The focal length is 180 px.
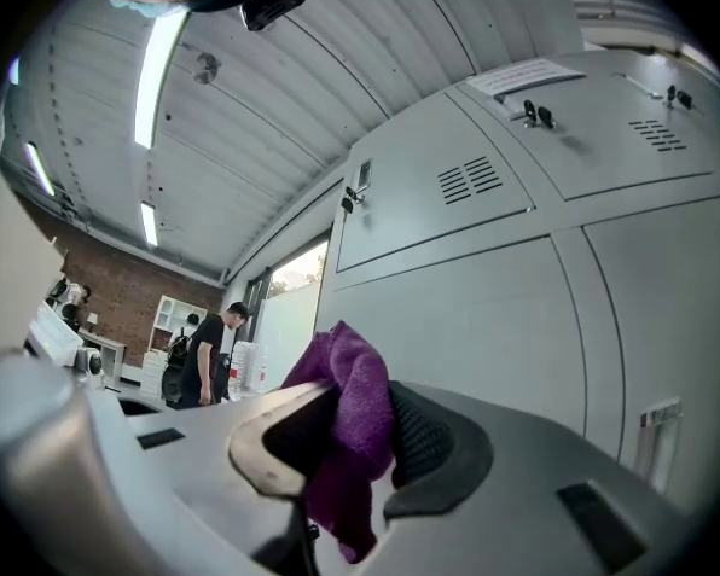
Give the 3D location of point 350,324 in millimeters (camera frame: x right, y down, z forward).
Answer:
(-11, 44, 220)

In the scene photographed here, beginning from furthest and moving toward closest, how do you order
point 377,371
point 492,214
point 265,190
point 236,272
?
point 236,272, point 265,190, point 492,214, point 377,371

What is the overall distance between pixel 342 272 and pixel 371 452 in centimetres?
22.7

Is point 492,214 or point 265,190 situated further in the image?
point 265,190

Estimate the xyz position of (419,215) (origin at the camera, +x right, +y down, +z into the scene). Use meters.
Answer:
(0.073, -0.089, 0.207)

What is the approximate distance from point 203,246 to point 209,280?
3.061ft

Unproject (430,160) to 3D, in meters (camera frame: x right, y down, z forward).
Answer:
(0.104, -0.191, 0.228)

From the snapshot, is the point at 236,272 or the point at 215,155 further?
the point at 236,272

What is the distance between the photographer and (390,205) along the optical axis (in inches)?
9.83

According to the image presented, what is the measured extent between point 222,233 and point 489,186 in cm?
326.3

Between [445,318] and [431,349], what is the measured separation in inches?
1.16

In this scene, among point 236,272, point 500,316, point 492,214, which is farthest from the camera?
point 236,272

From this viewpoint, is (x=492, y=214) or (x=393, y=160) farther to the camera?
(x=393, y=160)

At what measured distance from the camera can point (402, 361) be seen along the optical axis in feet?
0.53

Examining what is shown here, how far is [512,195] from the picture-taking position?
0.14 m

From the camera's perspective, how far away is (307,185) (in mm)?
1700

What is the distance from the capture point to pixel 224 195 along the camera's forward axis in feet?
5.74

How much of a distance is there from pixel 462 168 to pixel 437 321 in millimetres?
193

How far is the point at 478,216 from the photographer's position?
0.15 meters

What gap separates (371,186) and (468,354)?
0.30 metres

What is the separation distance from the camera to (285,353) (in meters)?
1.72

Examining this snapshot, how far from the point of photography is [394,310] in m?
0.19

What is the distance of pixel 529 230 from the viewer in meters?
0.12
